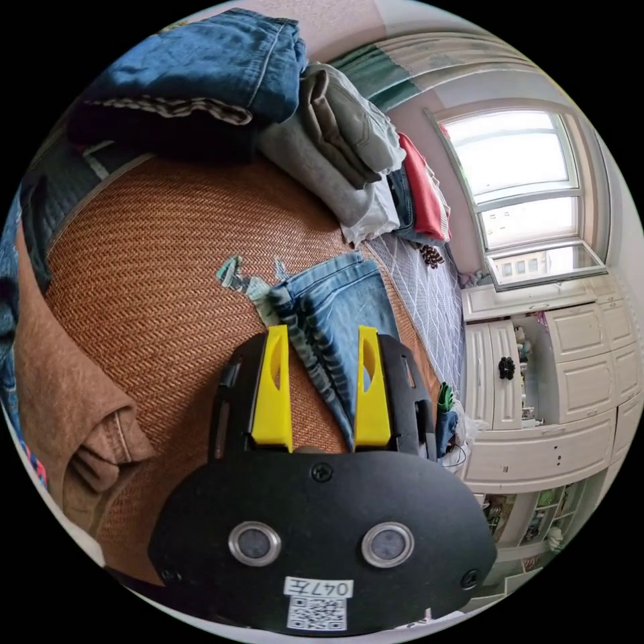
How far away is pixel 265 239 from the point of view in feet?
0.739

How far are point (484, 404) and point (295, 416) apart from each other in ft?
7.587

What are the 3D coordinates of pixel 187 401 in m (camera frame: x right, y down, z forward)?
(-0.126, 0.070, 0.139)

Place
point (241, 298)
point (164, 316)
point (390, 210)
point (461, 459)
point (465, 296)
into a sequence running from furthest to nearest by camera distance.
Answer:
point (465, 296) > point (461, 459) > point (390, 210) > point (241, 298) > point (164, 316)

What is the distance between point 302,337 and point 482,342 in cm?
258.9

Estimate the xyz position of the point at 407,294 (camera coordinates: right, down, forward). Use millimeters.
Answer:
(308, -117, 646)

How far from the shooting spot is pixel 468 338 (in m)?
2.017

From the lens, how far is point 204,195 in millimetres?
160

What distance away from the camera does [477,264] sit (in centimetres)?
223.4

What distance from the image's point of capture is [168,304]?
0.135 metres

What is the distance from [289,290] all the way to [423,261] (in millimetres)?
1043

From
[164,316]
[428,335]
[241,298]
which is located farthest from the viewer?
[428,335]

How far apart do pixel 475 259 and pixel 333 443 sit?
10.502 ft

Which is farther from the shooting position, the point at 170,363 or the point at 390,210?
the point at 390,210

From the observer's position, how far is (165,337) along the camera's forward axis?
132mm

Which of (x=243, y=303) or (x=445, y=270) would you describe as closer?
(x=243, y=303)

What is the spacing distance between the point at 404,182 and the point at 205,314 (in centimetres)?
71.3

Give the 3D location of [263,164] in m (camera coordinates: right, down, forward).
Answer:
(-0.094, -0.256, 0.224)

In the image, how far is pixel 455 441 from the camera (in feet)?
3.855

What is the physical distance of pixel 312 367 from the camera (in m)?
0.256

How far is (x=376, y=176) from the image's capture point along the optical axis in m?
0.253

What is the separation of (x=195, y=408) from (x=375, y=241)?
1.718ft

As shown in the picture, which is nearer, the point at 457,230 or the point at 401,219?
the point at 401,219
